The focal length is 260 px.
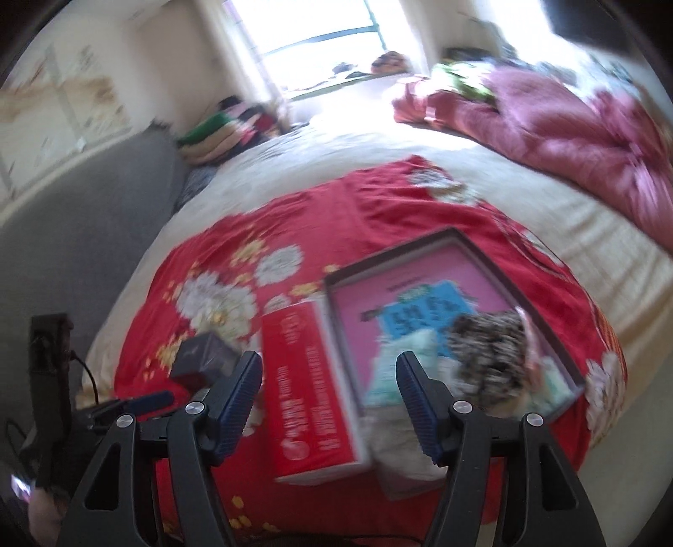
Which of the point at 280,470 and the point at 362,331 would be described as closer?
the point at 280,470

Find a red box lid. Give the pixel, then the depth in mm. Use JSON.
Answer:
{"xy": [307, 390], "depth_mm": 210}

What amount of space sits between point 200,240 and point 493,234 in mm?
725

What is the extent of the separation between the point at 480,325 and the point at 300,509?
0.868 ft

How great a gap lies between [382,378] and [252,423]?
19.5cm

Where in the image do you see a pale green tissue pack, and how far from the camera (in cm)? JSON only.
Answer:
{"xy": [417, 341], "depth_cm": 20.9}

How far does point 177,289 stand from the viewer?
576 millimetres

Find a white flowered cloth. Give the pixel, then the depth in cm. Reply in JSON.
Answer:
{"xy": [399, 455], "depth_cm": 16.8}

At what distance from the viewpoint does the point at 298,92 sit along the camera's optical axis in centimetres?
228.2

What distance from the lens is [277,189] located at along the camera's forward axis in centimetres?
80.6

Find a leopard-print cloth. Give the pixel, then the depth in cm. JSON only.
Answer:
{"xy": [488, 341], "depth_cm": 18.7}

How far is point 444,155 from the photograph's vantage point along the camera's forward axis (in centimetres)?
62.9

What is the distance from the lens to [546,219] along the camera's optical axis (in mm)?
343

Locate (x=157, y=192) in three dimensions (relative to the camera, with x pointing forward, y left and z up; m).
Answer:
(1.133, 0.966, 0.527)

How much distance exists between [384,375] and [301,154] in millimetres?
1084

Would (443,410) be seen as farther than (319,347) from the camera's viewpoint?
No

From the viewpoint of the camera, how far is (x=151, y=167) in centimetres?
113.9

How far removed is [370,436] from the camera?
198 millimetres

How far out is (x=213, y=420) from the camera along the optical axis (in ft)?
0.226

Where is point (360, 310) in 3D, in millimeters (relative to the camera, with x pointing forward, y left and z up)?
(352, -39, -31)

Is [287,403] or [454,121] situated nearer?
[287,403]

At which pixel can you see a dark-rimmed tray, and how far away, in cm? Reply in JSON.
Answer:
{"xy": [403, 248], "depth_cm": 37.8}

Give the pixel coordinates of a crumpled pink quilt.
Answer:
(589, 139)
